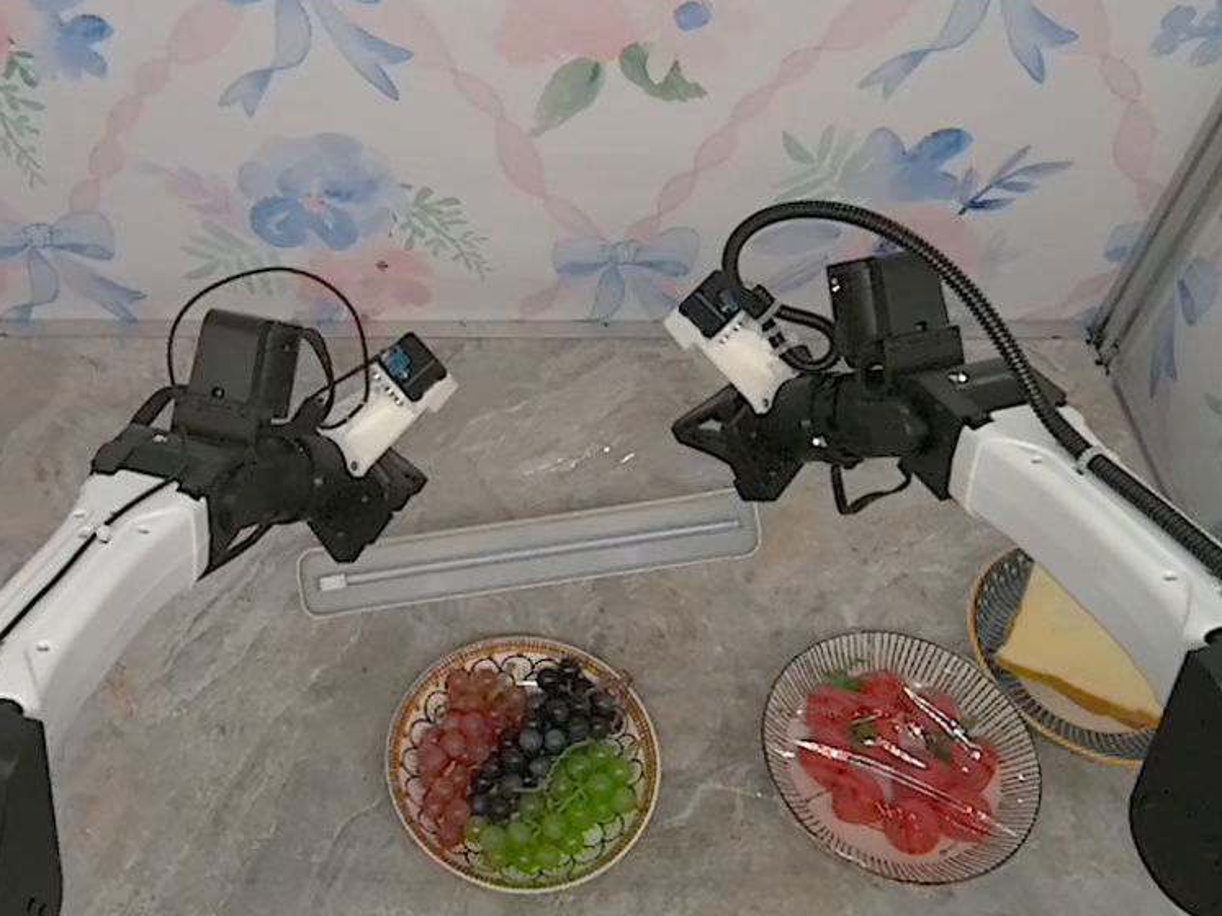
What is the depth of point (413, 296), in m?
1.242
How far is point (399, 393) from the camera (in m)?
0.773
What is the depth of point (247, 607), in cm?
103.5
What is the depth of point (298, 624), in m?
1.024
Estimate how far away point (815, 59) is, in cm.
104.5
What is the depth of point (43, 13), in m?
1.006
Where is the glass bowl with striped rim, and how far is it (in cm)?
(903, 718), 95.4 cm
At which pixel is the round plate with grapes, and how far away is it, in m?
(511, 751), 0.904 m
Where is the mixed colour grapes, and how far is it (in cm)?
(509, 751), 90.2 cm
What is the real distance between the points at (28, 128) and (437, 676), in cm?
61.0
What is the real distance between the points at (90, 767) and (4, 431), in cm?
37.2
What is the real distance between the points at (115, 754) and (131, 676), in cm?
7.0
